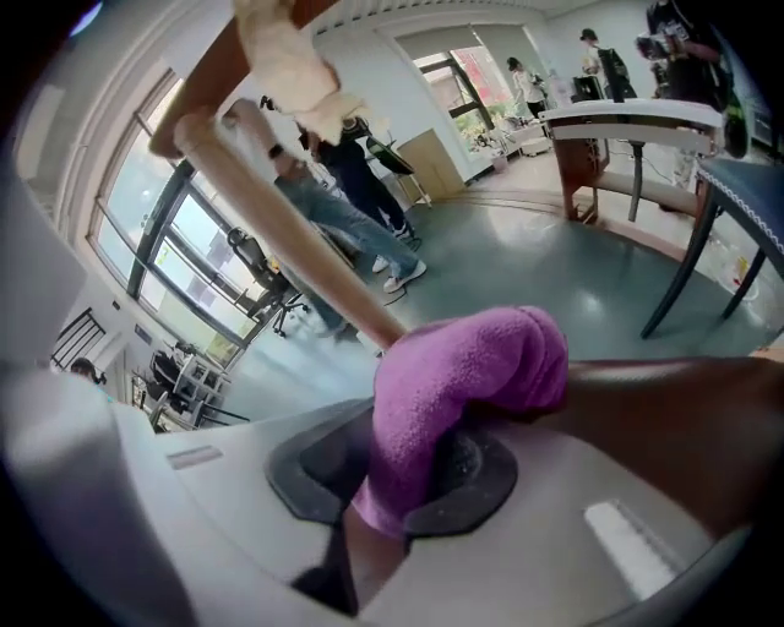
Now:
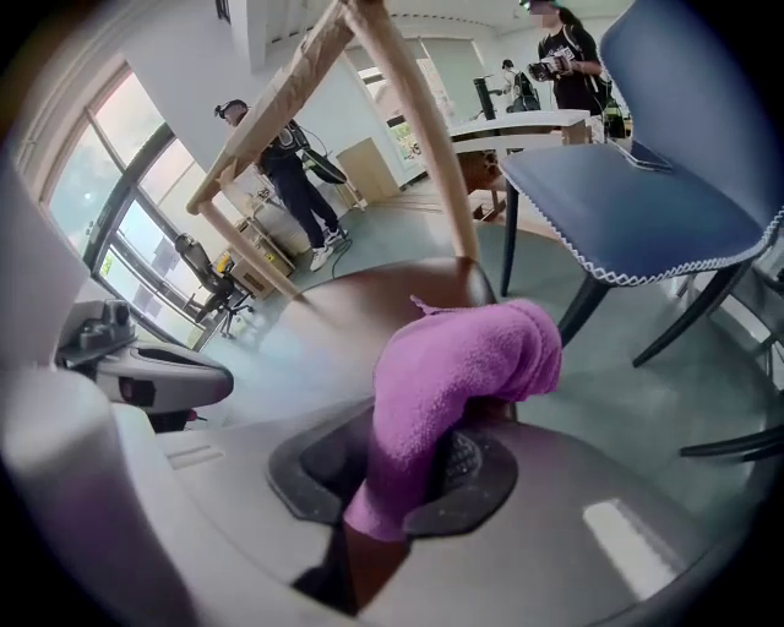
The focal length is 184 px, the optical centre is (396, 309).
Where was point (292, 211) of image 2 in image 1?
[354, 205]
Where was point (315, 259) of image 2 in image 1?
[378, 259]
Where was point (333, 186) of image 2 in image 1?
[396, 179]
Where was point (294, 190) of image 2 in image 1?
[357, 181]
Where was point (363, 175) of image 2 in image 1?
[424, 169]
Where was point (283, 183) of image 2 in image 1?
[345, 173]
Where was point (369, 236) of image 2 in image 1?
[439, 235]
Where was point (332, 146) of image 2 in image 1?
[395, 135]
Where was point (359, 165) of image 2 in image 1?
[420, 158]
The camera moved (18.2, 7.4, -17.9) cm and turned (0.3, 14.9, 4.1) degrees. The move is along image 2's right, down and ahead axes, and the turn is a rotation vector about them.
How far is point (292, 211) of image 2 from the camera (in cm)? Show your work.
Match in image 1: (354, 205)
Lens distortion: too large to triangulate
Depth ≈ 126.8 cm
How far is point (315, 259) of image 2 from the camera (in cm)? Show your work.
Match in image 1: (378, 259)
Lens distortion: small
With the camera's turn undone = (378, 259) rotated by (-0.3, -14.9, -4.1) degrees = (324, 260)
Parallax in x = 324 - 315 = 9 px, too small to triangulate
Depth ≈ 148.5 cm
